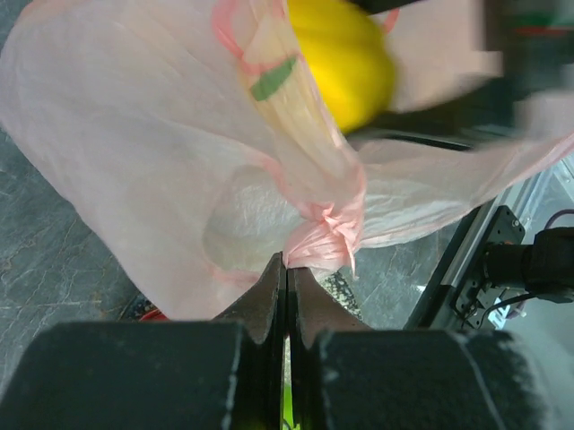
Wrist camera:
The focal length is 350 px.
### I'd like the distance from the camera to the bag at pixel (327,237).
0.129m

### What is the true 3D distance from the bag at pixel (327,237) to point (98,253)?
0.258m

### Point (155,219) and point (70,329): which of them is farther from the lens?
point (155,219)

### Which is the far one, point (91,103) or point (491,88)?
point (91,103)

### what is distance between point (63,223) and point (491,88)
0.323m

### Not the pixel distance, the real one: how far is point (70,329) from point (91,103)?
0.319m

